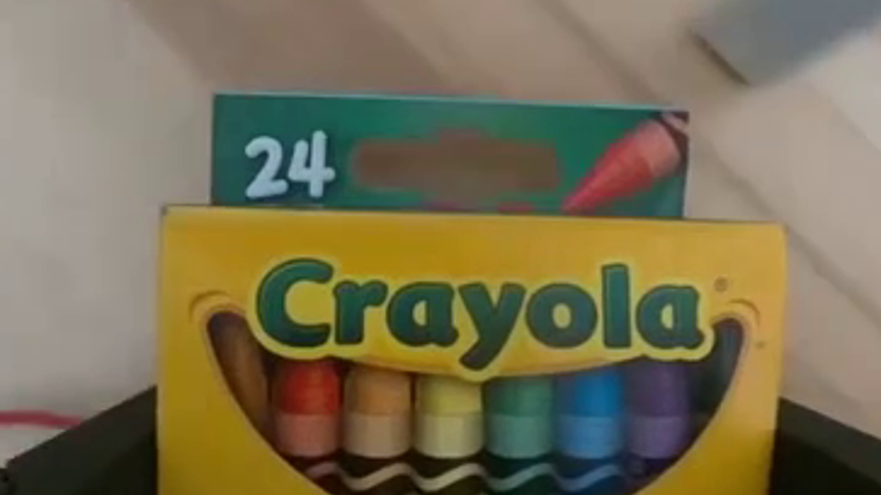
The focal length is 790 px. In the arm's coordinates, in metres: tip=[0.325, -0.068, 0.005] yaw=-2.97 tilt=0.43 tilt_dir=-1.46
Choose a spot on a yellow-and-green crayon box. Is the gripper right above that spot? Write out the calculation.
Yellow-and-green crayon box: at (370, 333)
Where the gripper would land: (470, 402)
Gap right in the image ≈ -0.014 m
Gap up in the image ≈ 0.011 m
Image right, in the arm's axes = (cos(yaw), sin(yaw)) = (cos(-2.97), sin(-2.97)) = (-0.985, -0.171)
Image up, in the arm's axes = (-sin(yaw), cos(yaw)) = (0.171, -0.985)
Move = gap right × image right + gap up × image up = -0.014 × (-0.985, -0.171) + 0.011 × (0.171, -0.985) = (0.016, -0.008) m
Goal = tip + move = (0.325, -0.068) + (0.016, -0.008) = (0.341, -0.076) m
Distance to move = √(0.016² + (-0.008)²) = 0.018 m
Lined up (within 0.02 m)? 0.018 < 0.02, so yes
